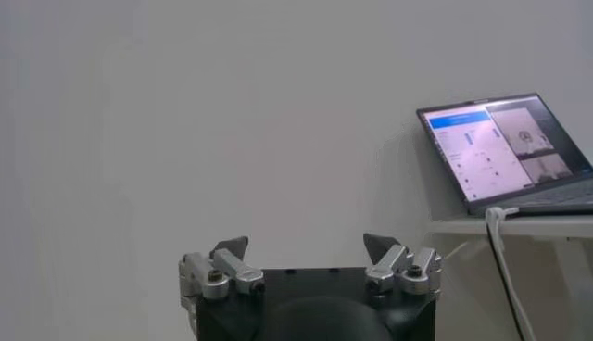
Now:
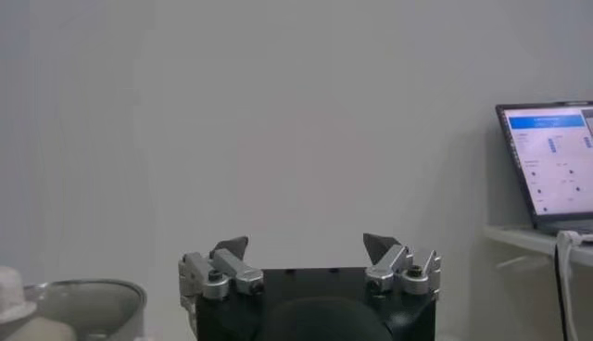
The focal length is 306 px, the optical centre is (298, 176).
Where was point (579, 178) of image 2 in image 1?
[496, 164]
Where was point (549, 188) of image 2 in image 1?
[474, 176]
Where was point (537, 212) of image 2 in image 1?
[469, 199]
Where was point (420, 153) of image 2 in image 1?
[357, 160]
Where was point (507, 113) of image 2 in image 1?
[427, 115]
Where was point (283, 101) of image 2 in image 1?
[217, 125]
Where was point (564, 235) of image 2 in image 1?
[491, 212]
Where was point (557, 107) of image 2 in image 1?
[466, 106]
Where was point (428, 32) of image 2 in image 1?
[346, 51]
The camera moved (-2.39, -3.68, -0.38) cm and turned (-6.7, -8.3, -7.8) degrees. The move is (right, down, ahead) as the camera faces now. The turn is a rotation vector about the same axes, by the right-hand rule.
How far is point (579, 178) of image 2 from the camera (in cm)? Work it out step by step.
Same point in image 1: (496, 164)
Lens distortion: small
Without the rotation = (496, 164) rotated by (6.7, 8.3, 7.8) degrees = (570, 158)
Disparity in y = 158 - 178 = -20 px
Pixels from centre = 158 - 176 = -18 px
Depth = (focal length · move down - pixels from centre · move ahead) / disparity = (306 · (-3.68) - (-18) · (-0.38)) / (-20) = (-1126.08 - 6.84) / (-20) = -1132.92 / (-20) = 56.6 cm
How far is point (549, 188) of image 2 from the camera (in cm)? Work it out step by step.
Same point in image 1: (474, 176)
Lens distortion: small
Without the rotation = (474, 176) rotated by (6.7, 8.3, 7.8) degrees = (540, 168)
Disparity in y = 168 - 188 = -20 px
Pixels from centre = 168 - 176 = -8 px
Depth = (focal length · move down - pixels from centre · move ahead) / disparity = (306 · (-3.68) - (-8) · (-0.38)) / (-20) = (-1126.08 - 3.04) / (-20) = -1129.12 / (-20) = 56.5 cm
